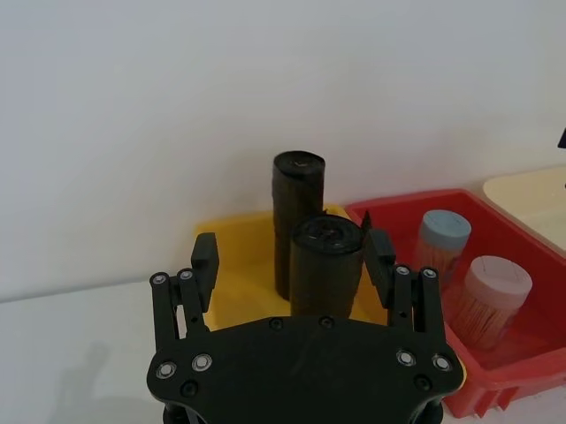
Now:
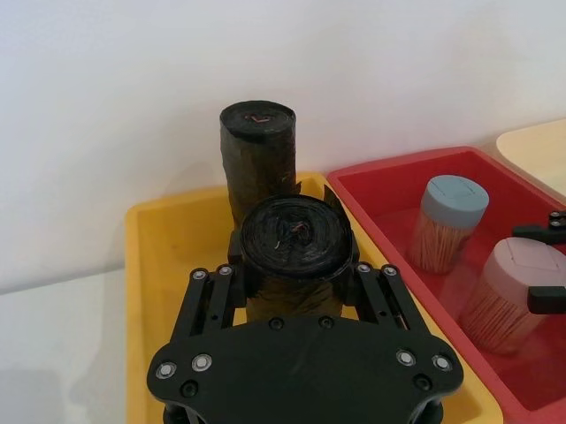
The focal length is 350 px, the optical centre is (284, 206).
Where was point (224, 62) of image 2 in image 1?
[274, 120]
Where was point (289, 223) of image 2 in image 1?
[324, 230]
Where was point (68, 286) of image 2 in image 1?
[141, 285]
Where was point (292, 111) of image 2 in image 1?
[322, 159]
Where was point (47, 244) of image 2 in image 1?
[130, 250]
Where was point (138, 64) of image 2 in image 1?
[214, 121]
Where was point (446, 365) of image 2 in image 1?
on the gripper
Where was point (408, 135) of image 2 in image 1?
[411, 178]
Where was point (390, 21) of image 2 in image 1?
[397, 93]
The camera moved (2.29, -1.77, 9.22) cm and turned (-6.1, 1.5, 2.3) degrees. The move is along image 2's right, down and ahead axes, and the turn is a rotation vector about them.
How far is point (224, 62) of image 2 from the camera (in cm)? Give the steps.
Same point in image 1: (274, 120)
Lens distortion: small
With the camera's turn undone = (274, 120) rotated by (6.1, -1.5, -2.3) degrees = (260, 80)
Parallax in x = 260 - 224 = 36 px
Pixels from centre = 260 - 284 = -24 px
Depth = (focal length × move right - pixels from centre × move ahead) / parallax = (350 × 2.29 - (-24) × 9.22) / 36 = (801.5 - (-221.28)) / 36 = 1022.78 / 36 = 28.4 cm
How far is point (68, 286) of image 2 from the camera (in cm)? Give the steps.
Same point in image 1: (141, 285)
Lens distortion: small
With the camera's turn undone = (141, 285) rotated by (6.1, -1.5, -2.3) degrees = (136, 253)
Parallax in x = 136 - 68 = 68 px
Pixels from centre = 136 - 284 = -148 px
Depth = (focal length × move right - pixels from centre × move ahead) / parallax = (350 × 2.29 - (-148) × 9.22) / 68 = (801.5 - (-1364.56)) / 68 = 2166.06 / 68 = 31.9 cm
